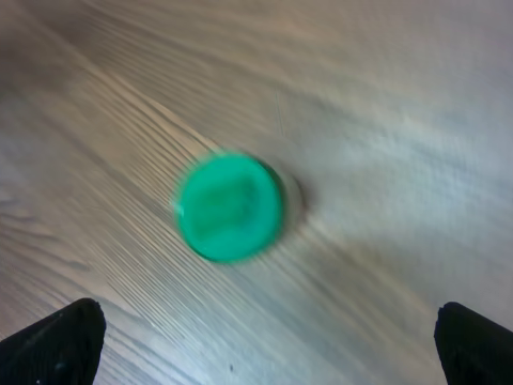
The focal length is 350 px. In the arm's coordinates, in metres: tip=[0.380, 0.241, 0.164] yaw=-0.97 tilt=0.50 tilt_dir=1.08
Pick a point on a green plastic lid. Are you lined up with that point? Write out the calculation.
Green plastic lid: pixel (230, 203)
Going straight down, the gripper lands at: (328, 239)
Offset right in the picture ≈ -0.048 m
Offset up in the picture ≈ 0.028 m
Picture right, in the arm's axes = (cos(yaw), sin(yaw)) = (cos(-0.97), sin(-0.97)) = (0.565, -0.825)
Picture up, in the arm's axes = (-sin(yaw), cos(yaw)) = (0.825, 0.565)
Move = offset right × picture right + offset up × picture up = -0.048 × (0.565, -0.825) + 0.028 × (0.825, 0.565) = (-0.004, 0.055) m
Goal = tip + move = (0.380, 0.241) + (-0.004, 0.055) = (0.376, 0.296) m
Length of the move = √((-0.004)² + 0.055²) = 0.055 m
Lined up (within 0.02 m)? 0.055 ≥ 0.02, so no
